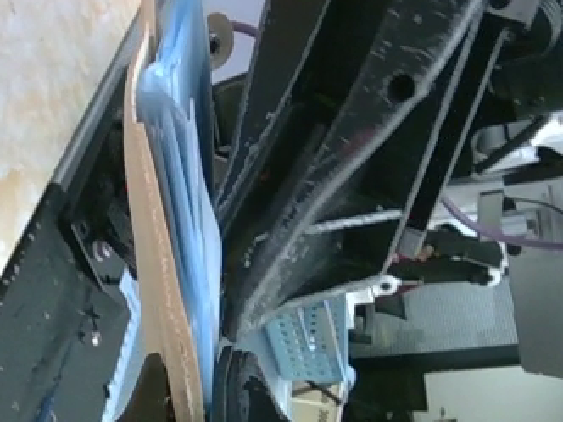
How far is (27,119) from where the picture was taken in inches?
15.50

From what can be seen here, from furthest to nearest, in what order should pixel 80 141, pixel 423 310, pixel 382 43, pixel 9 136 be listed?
1. pixel 423 310
2. pixel 80 141
3. pixel 9 136
4. pixel 382 43

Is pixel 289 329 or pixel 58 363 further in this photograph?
pixel 289 329

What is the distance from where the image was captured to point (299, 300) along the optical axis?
21.3 cm

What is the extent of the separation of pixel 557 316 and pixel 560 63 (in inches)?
34.03

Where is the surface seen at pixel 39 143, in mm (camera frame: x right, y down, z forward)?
(-135, -38, 402)

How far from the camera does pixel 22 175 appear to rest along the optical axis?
0.379 meters

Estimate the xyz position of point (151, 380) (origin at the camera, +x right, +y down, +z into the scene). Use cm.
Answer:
(-2.2, 2.8, 11.8)

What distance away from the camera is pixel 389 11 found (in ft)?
0.694

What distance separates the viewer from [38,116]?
1.334 feet

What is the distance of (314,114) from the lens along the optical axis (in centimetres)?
21.5

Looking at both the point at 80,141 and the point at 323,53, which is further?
the point at 80,141

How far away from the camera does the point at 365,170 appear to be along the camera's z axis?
9.24 inches

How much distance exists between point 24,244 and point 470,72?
0.787 ft

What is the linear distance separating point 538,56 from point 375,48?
10.0 centimetres

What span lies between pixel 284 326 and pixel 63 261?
1.652 feet

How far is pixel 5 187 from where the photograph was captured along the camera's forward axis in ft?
1.175

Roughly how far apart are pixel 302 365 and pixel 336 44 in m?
0.736

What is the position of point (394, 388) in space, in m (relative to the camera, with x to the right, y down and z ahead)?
(0.783, 1.261, 5.184)

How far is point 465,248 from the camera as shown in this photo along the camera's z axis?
145.3 centimetres

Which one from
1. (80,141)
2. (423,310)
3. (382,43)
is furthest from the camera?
(423,310)

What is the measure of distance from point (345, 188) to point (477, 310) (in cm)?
513.9
